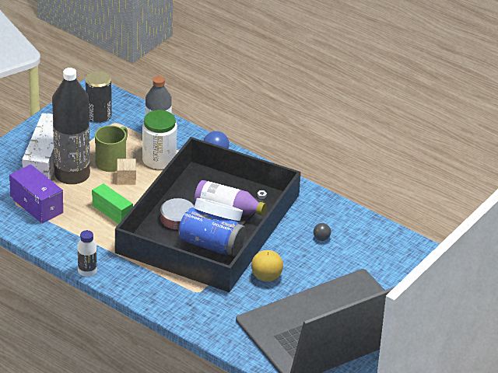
**Question:** Is the bottle at pixel [229, 197] nearer the camera than pixel [8, 124] is?
**Answer:** yes

**Question:** Guess how far the mug at pixel [110, 147] is from the lens. (Unit: centimetres) No need to be exact. Spell it out.
**Answer:** four hundred seventy-three centimetres

**Question:** Quick sanity check: pixel [402, 296] more than 890 centimetres out from the camera?
**Answer:** no

**Question:** please estimate depth for pixel [247, 238]
(Unit: centimetres) No need to be exact. Spell it out.
**Answer:** four hundred sixty centimetres

**Question:** Looking at this photo, what's the depth of the jar at pixel [212, 231]? (Unit: centimetres) No need to be exact. Spell it out.
**Answer:** four hundred fifty centimetres

**Question:** Is pixel [492, 290] at a shallower depth than pixel [113, 81]?
**Answer:** yes

